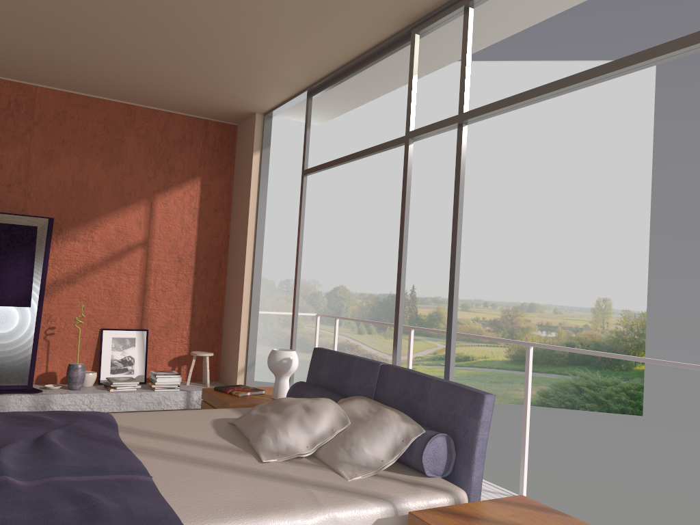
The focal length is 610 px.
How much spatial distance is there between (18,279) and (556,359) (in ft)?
64.6

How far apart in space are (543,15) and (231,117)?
376 centimetres

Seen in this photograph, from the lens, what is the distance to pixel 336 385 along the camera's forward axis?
3675mm

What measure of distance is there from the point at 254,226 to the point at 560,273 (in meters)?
17.9

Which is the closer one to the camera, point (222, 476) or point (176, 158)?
point (222, 476)

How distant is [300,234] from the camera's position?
549 centimetres

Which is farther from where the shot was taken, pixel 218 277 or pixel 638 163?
pixel 638 163

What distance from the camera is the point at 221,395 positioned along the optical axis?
4238 millimetres

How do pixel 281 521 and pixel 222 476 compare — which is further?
pixel 222 476

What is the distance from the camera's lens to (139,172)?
6.32 metres

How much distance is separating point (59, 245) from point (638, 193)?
20.6 metres

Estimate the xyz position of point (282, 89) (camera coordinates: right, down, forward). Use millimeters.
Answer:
(-617, -1588, 5557)

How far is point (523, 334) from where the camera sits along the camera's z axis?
22.0 m

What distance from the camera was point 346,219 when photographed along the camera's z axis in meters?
23.4

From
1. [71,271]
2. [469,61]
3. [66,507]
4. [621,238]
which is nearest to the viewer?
[66,507]

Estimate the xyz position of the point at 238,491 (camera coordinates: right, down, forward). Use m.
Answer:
(-0.42, 0.86, 2.27)

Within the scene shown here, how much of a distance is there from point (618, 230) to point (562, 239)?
192 cm

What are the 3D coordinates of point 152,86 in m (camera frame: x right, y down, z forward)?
(-1.86, -1.66, 5.71)

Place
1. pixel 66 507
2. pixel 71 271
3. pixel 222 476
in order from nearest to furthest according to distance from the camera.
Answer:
pixel 66 507 < pixel 222 476 < pixel 71 271

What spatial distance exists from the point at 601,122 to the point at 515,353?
8942mm

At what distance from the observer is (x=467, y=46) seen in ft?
11.9

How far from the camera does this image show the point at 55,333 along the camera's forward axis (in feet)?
19.4

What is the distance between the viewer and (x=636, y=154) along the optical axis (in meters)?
21.7
